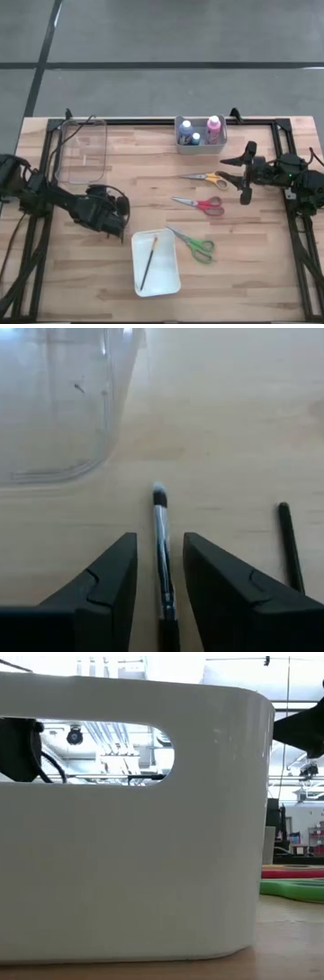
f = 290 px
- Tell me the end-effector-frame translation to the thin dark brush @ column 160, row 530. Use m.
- left: 0.001m, up: 0.005m, forward: 0.001m
